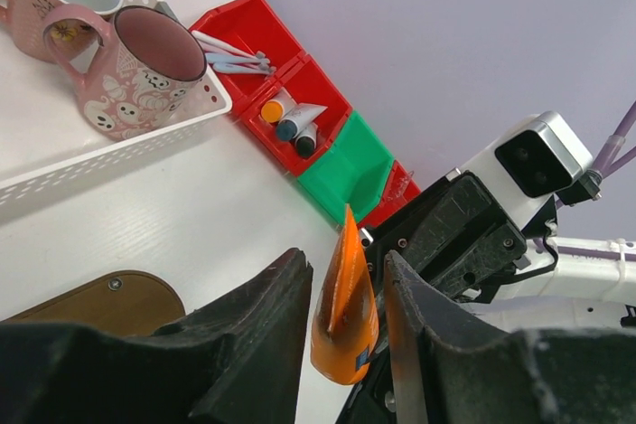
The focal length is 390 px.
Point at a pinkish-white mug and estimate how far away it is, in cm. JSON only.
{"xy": [148, 66], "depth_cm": 34.9}
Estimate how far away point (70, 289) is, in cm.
34.4
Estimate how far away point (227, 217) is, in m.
0.501
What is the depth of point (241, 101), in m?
0.548
